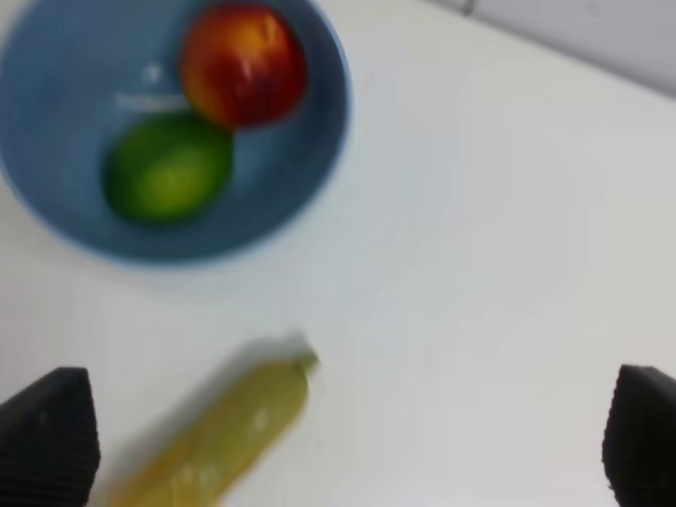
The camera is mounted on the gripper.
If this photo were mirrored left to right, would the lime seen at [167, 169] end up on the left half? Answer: no
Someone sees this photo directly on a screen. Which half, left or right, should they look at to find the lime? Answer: left
